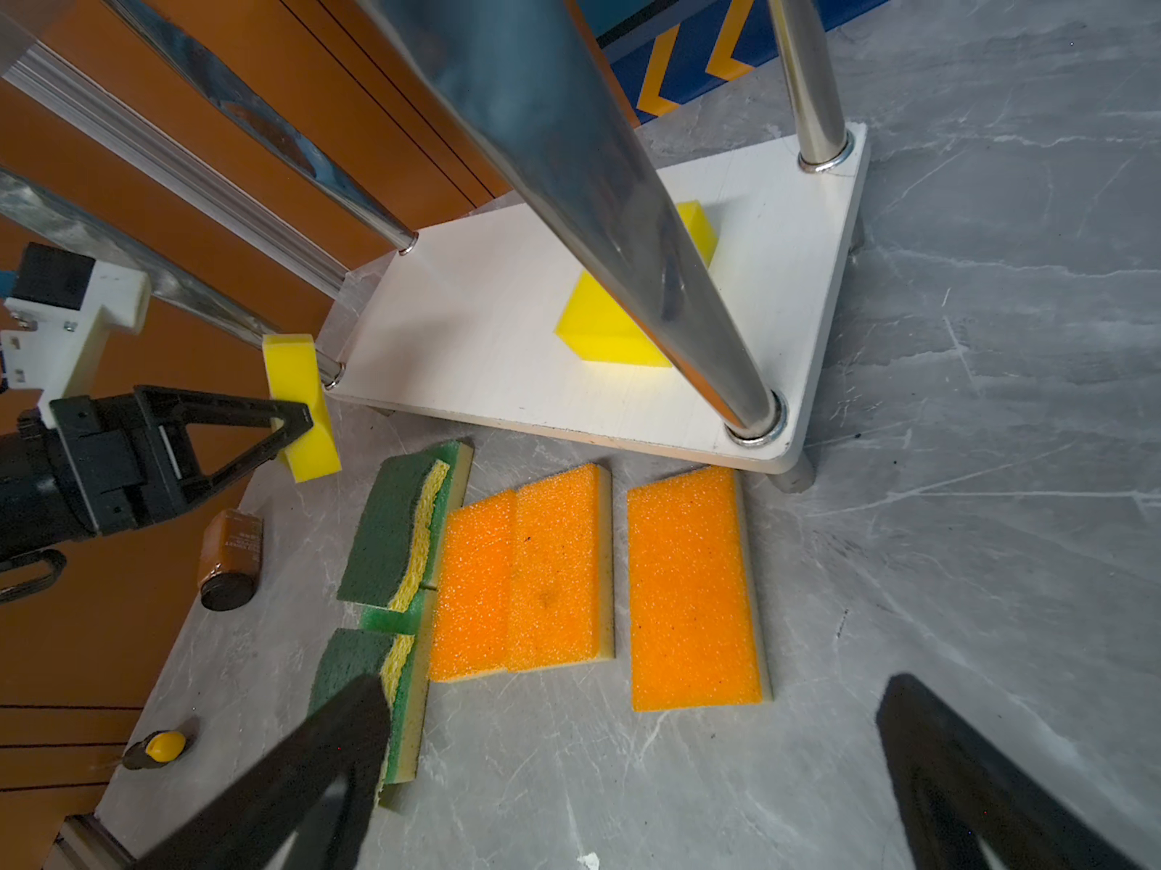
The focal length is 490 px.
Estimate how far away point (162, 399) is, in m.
0.258
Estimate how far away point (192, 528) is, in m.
0.637
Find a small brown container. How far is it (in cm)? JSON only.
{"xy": [231, 561], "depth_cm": 53.3}
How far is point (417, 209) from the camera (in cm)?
71.6
